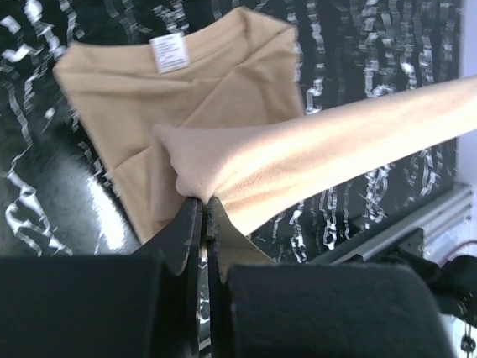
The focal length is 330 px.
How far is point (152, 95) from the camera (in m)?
0.298
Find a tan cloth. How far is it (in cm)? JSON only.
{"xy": [237, 82], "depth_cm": 34.5}
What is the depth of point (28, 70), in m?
0.246
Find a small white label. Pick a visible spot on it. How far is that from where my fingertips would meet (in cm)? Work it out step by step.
Where the fingertips would meet: at (205, 202), depth: about 14.9 cm
Small white label: at (170, 50), depth: about 30.0 cm
Forward = object depth - fingertip depth = 30.0 - 14.9 = 15.1 cm
Right of the fingertips: about -3.4 cm
Down from the fingertips: about -11.9 cm
Total distance = sqrt(forward^2 + right^2 + down^2) = sqrt(15.1^2 + (-3.4)^2 + (-11.9)^2) = 19.5 cm
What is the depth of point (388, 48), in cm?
47.4
